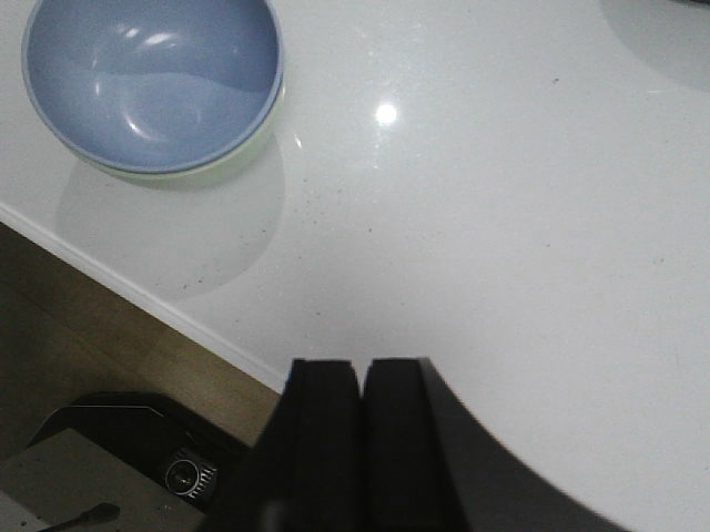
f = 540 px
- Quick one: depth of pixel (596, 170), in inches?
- 14 inches
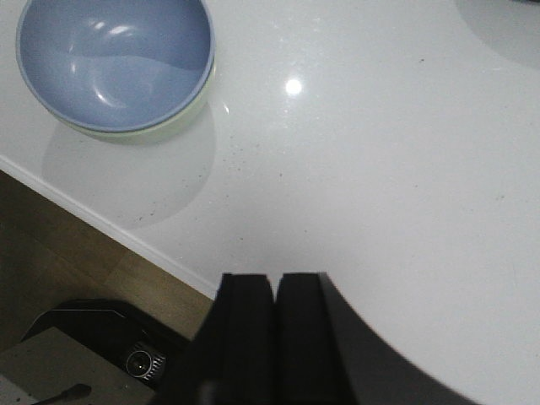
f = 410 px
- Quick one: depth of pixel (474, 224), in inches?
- 13 inches
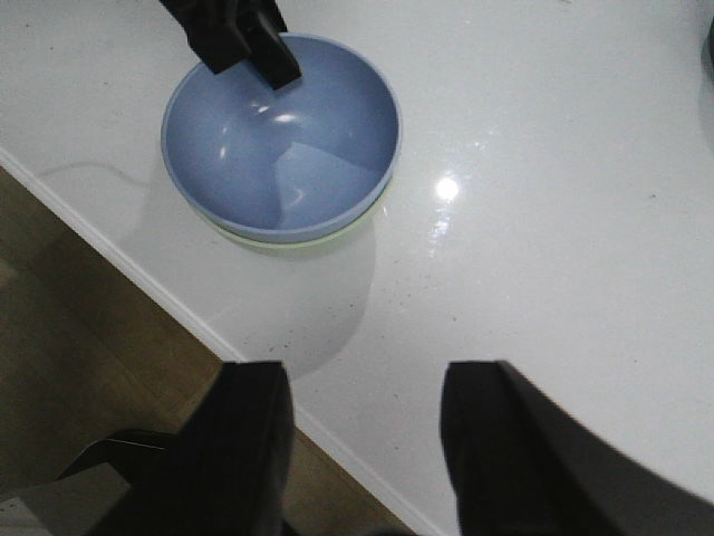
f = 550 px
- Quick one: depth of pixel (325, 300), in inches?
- 14 inches
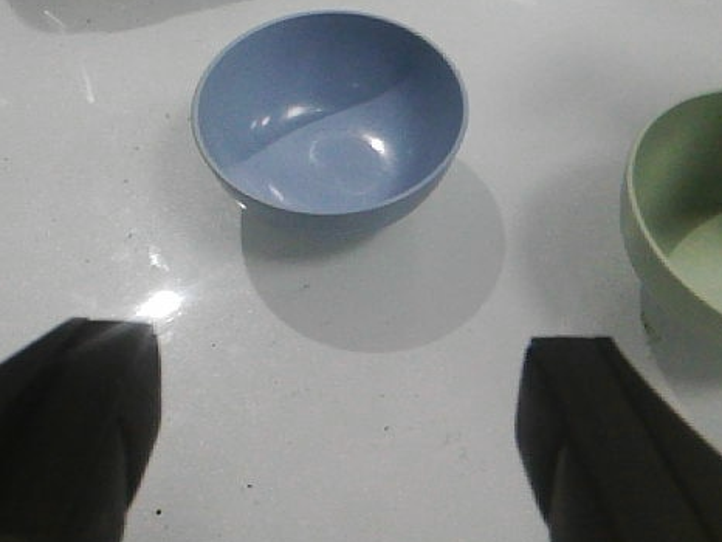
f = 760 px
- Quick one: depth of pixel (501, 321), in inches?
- 14 inches
